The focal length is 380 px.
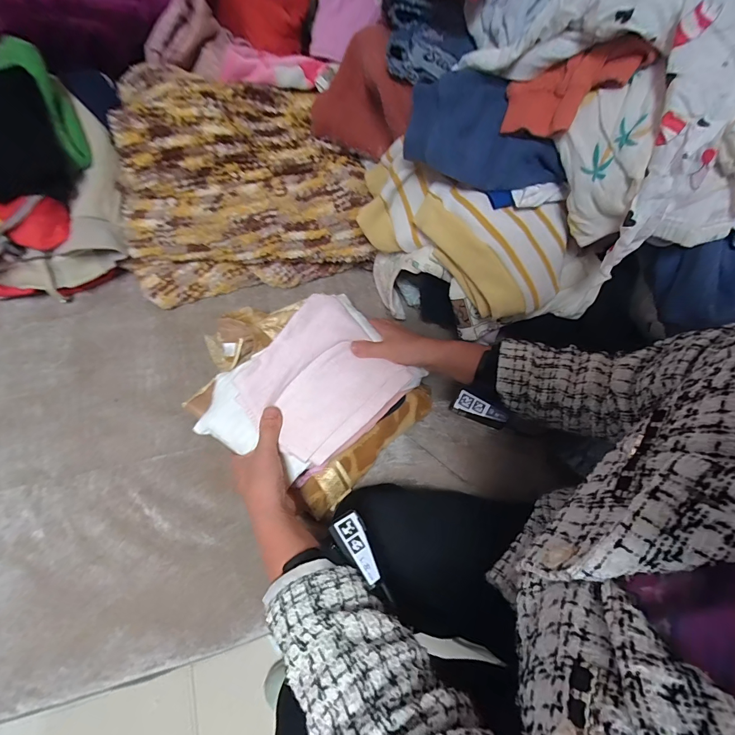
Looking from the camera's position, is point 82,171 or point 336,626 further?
point 82,171

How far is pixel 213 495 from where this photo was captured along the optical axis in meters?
0.49

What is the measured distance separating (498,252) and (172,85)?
1.717 feet

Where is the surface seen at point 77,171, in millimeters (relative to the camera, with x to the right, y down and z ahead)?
(-396, -269, 516)

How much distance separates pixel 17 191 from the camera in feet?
1.67

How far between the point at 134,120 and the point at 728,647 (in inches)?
28.84

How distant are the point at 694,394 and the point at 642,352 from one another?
164 millimetres

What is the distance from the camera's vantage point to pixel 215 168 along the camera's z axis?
52.8 cm

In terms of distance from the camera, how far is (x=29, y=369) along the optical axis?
1.869 ft

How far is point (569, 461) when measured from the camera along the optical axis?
1.633 ft

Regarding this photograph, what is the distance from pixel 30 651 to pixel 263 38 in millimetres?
904

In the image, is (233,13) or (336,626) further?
(233,13)

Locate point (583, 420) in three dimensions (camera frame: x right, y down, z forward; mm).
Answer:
(239, 59, 417)

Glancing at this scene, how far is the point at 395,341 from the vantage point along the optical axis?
1.624ft

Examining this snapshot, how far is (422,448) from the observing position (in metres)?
0.53

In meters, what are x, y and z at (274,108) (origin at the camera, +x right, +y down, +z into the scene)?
(-0.136, -0.380, 0.552)

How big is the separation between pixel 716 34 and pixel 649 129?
2.56 inches

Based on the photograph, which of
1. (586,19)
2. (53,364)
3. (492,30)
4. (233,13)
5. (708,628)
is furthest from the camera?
(233,13)

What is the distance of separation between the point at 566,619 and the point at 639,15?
434 mm

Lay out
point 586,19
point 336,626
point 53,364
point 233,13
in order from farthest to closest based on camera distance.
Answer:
point 233,13
point 53,364
point 586,19
point 336,626

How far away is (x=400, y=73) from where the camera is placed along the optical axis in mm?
424

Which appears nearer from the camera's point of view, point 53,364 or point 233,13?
point 53,364

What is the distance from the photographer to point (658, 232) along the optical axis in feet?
1.24
